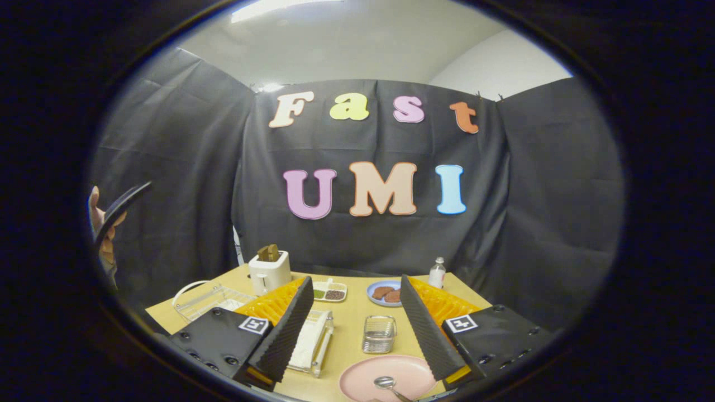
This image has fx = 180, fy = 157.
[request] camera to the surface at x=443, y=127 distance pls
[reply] 945 mm
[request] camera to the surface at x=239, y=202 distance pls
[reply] 978 mm
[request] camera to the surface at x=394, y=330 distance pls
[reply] 349 mm
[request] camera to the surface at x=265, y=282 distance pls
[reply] 543 mm
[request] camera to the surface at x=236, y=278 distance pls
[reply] 687 mm
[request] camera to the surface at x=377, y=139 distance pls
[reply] 967 mm
